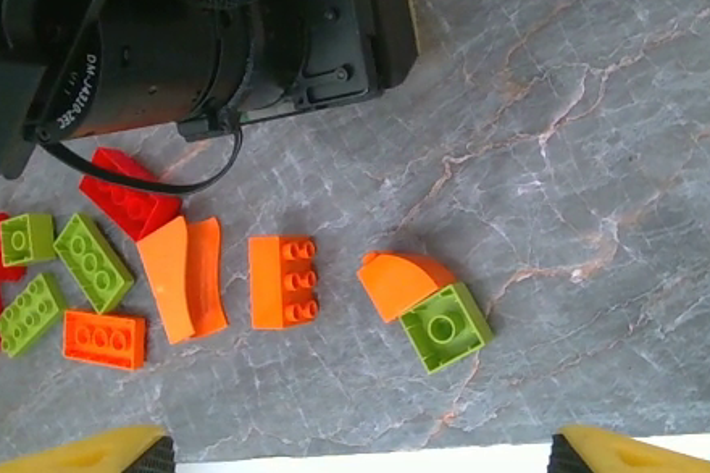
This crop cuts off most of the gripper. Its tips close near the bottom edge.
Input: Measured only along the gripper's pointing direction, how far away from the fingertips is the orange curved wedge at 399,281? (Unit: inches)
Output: Approximately 7.2 inches.
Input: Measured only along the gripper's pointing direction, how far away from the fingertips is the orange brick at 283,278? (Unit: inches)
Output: Approximately 8.3 inches.
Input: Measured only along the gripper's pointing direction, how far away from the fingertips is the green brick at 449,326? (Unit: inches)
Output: Approximately 6.9 inches.
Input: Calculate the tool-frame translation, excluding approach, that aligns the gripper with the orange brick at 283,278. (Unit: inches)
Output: Shift 1.5 inches left and 3.9 inches down.
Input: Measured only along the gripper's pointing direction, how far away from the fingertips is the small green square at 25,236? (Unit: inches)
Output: Approximately 12.2 inches.
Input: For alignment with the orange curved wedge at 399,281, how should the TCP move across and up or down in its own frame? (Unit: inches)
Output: Move 0.8 inches right and 3.3 inches down.
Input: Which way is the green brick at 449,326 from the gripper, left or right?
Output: Right, that's it.
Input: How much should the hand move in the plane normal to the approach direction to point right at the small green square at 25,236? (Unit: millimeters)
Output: Shift 227 millimeters left and 128 millimeters down.
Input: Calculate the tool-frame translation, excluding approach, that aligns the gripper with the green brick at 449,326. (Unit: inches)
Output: You'd move 1.7 inches right and 4.1 inches down.
